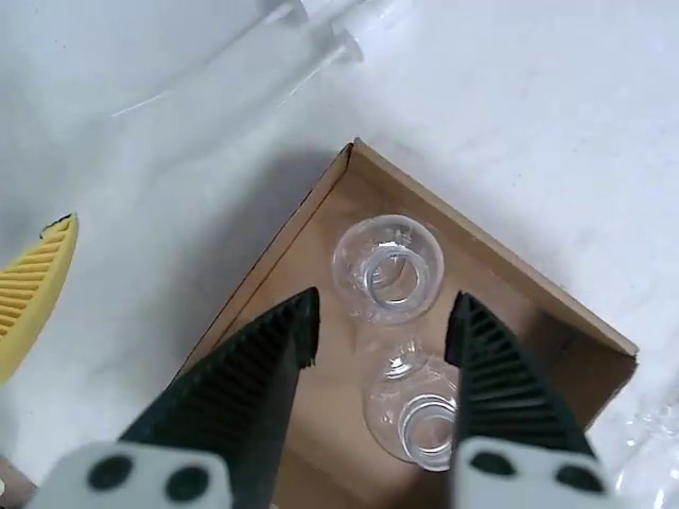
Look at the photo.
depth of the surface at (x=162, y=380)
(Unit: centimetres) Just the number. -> 26.0
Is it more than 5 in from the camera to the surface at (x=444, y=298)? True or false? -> True.
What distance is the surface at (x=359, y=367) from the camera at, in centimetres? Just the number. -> 25.9
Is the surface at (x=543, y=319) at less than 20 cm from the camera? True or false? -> False.
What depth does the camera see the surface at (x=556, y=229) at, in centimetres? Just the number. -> 26.2
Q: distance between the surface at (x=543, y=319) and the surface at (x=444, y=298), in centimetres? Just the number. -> 5.6
